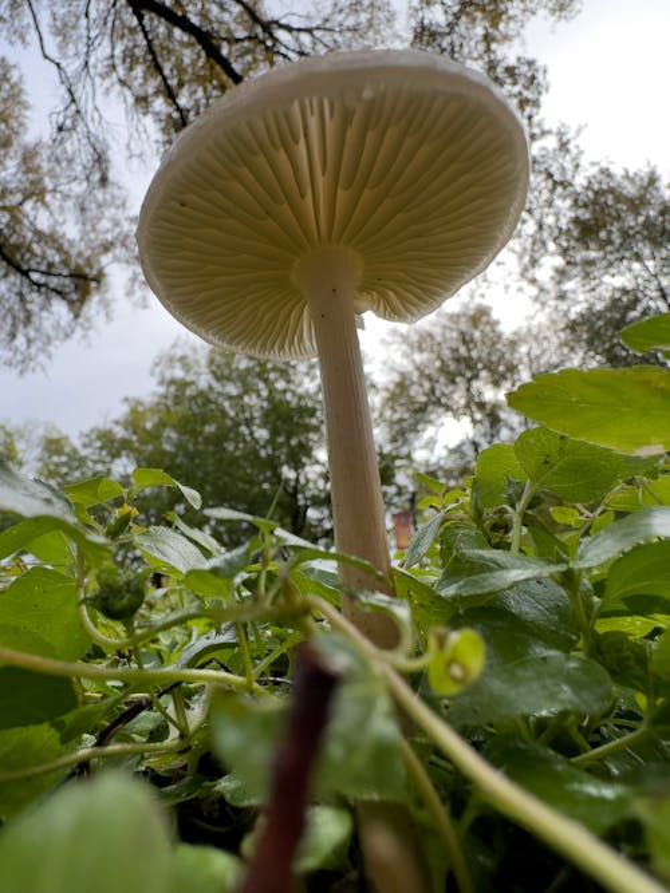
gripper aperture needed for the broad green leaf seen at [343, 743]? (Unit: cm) 2.1 cm
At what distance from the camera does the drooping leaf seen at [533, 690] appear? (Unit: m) 0.140 m
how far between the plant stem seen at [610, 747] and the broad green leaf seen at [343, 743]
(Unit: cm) 8.5 cm
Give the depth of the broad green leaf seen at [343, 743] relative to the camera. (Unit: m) 0.092 m
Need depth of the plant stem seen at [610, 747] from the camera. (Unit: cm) 15.1 cm
